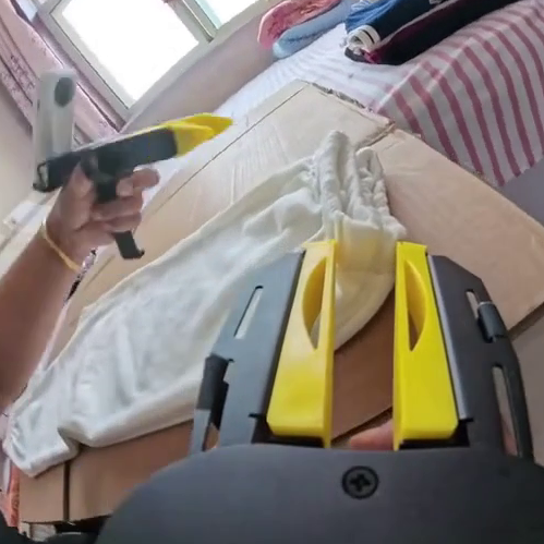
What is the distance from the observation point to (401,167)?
14.21 inches

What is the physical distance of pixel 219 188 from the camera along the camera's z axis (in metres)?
0.809

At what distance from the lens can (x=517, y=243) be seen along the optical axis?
20.6 centimetres

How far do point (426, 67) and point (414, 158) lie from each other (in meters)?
0.376

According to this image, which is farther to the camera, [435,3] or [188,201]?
[188,201]

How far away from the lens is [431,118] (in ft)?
1.760

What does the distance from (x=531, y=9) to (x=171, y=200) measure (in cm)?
129.8

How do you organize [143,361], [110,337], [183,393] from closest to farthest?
[183,393]
[143,361]
[110,337]

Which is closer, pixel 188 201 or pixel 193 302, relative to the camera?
pixel 193 302

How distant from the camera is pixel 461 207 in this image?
0.873 feet

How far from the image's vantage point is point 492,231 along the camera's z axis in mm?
229

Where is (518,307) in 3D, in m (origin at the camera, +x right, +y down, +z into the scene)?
(0.182, 0.031, 0.181)

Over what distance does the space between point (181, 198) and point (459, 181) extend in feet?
3.006

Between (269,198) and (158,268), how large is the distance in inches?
12.57

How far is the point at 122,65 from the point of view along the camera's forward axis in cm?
321.9

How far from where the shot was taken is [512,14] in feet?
1.440

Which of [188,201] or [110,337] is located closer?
[110,337]

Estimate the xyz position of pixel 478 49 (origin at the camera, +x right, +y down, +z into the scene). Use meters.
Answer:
(0.427, -0.505, 0.468)

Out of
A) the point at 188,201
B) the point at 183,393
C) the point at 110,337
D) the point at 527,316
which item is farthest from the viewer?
the point at 188,201

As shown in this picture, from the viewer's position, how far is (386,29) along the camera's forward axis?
1.942 ft

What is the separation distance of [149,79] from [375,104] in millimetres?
3832

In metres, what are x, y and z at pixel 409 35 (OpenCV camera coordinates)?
(0.312, -0.610, 0.591)

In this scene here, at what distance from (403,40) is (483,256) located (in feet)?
2.312
